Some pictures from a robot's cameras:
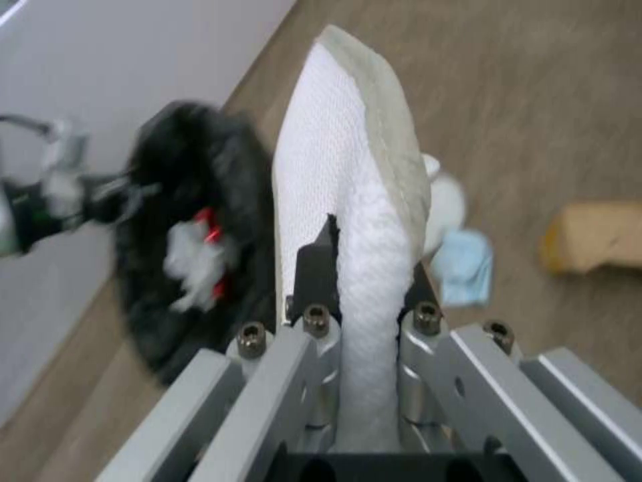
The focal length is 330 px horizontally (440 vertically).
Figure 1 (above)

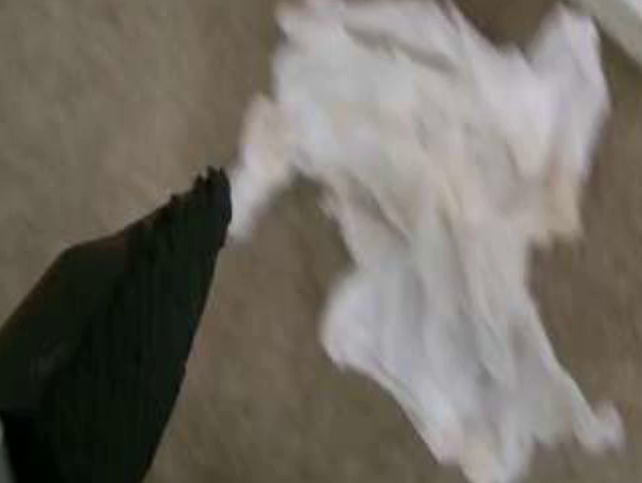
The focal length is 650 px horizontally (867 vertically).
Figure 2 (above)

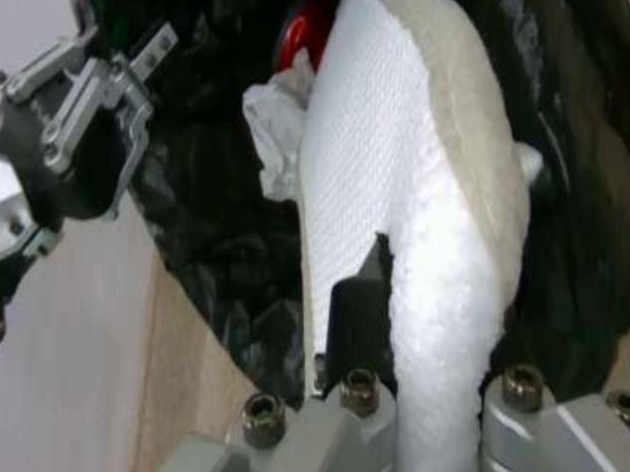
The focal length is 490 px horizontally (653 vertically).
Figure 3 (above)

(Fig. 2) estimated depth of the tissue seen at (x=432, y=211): 16.8 cm.
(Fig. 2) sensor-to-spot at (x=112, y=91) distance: 18.4 cm.
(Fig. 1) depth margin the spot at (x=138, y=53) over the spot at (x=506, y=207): 12.2 cm.
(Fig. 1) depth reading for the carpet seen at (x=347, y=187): 11.8 cm.
